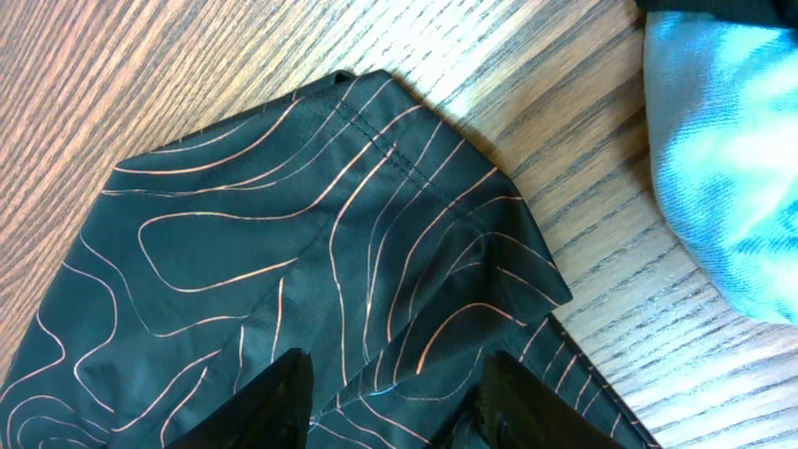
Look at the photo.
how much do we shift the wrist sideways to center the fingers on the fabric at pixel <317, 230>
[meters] left 0.028 meters
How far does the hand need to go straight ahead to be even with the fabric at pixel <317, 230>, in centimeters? around 6.0 centimeters
